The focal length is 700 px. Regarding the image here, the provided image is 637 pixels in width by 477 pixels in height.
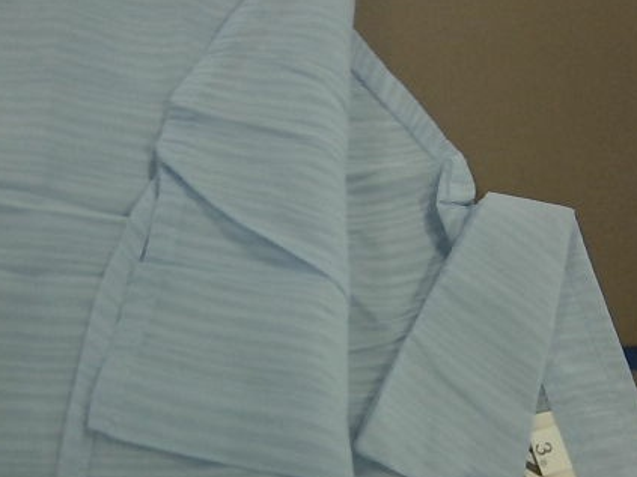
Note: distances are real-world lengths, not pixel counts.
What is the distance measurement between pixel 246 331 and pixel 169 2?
13.9cm

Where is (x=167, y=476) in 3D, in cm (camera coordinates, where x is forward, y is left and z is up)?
(19.8, 4.4, -6.9)

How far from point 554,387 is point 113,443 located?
6.12 inches

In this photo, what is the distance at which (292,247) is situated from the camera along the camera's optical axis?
0.800 feet

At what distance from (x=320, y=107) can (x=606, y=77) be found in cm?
15.1

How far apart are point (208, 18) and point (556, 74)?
6.29 inches

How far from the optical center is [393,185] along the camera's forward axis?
272 mm

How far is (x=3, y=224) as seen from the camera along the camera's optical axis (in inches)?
8.65

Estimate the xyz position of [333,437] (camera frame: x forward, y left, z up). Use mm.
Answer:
(215, -5, -62)

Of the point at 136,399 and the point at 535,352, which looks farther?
the point at 535,352

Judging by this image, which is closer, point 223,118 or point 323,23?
point 223,118

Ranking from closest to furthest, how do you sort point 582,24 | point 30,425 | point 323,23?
point 30,425
point 323,23
point 582,24

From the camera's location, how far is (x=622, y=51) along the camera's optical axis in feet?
1.137

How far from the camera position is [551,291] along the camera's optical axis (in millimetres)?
270

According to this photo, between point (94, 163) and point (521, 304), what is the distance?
163 mm

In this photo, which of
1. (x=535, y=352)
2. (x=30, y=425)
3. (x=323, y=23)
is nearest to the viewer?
(x=30, y=425)

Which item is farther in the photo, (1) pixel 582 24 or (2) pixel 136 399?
(1) pixel 582 24

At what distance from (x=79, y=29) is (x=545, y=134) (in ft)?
0.645

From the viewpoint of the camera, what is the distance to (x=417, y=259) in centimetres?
26.2

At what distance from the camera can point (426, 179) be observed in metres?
0.278

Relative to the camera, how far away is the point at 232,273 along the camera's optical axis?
23.6cm

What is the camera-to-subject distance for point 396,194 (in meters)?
0.271

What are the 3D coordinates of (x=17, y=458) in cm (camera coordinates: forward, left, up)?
(19.1, 8.5, -6.2)
